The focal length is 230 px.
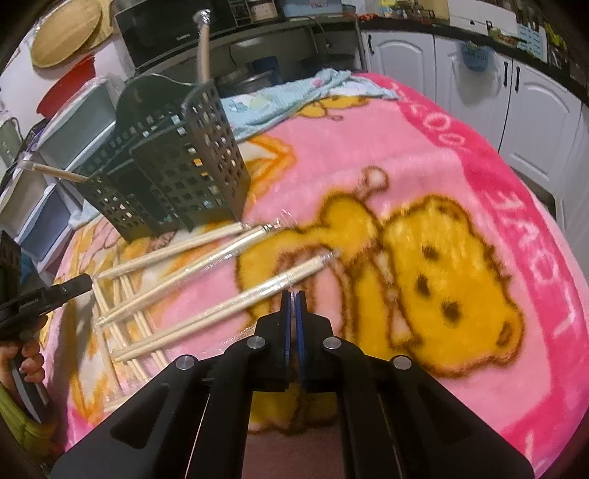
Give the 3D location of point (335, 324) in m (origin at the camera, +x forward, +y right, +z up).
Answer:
(0.131, 0.026, -0.051)

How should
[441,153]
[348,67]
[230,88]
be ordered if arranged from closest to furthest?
[441,153], [230,88], [348,67]

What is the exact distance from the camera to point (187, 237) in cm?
21.4

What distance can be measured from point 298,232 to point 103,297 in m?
0.225

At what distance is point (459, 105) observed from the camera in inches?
29.76

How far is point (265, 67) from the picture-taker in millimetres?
821

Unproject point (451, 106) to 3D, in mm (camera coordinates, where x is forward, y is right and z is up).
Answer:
(799, 828, 705)

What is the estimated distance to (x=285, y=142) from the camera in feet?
0.909

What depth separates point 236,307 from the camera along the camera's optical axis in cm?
14.9

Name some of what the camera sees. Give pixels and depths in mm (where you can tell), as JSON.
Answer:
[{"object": "microwave", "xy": [165, 33]}, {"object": "dark green grid caddy", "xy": [176, 165], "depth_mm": 157}, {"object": "crumpled light blue cloth", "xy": [294, 92], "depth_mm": 361}]

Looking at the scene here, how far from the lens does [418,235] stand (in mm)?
153

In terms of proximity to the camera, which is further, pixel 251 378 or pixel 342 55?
pixel 342 55

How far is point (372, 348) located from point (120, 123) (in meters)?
0.321

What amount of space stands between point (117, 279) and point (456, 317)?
31.9 cm

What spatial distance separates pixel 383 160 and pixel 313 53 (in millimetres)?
1470

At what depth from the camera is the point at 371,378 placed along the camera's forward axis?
59 mm

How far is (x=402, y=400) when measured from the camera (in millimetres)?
50

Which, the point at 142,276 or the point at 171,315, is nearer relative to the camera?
the point at 171,315
